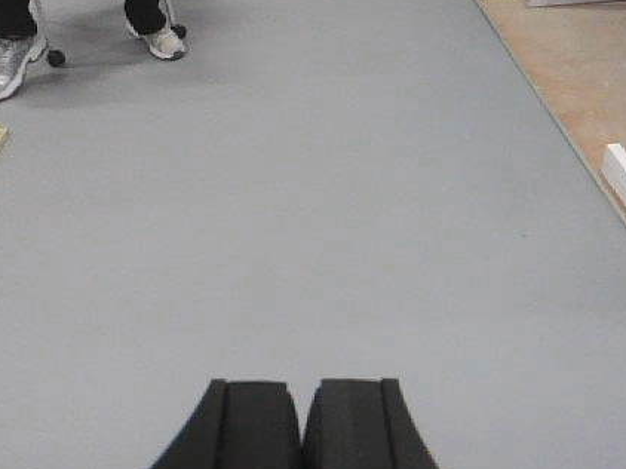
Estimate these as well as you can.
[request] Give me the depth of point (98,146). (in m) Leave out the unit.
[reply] 2.08
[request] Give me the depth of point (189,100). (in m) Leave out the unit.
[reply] 2.29
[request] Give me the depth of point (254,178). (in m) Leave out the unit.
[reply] 1.89
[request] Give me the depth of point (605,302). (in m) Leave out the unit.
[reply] 1.43
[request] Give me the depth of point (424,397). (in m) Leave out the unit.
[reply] 1.26
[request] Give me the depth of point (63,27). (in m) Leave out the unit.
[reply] 2.90
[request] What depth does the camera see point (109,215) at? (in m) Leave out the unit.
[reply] 1.78
